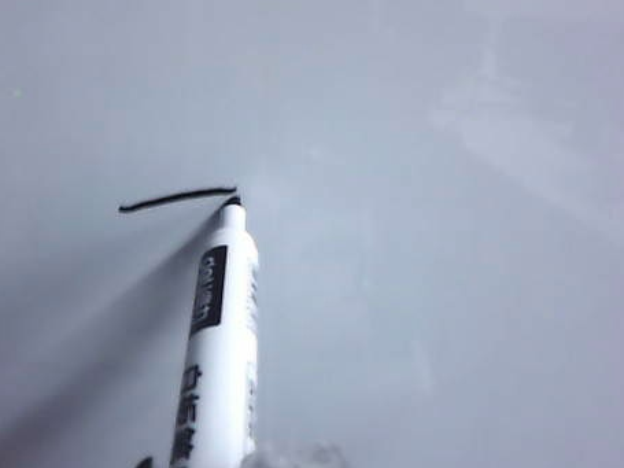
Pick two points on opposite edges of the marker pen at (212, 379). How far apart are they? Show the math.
True span ~ 1.4 cm
Opposite edges: (183, 375), (253, 385)
Span in pixels = sqrt((253 - 183)**2 + (385 - 375)**2) = 71 px
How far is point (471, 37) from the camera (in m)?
0.16
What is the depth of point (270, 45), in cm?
16.9
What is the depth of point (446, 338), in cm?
19.5
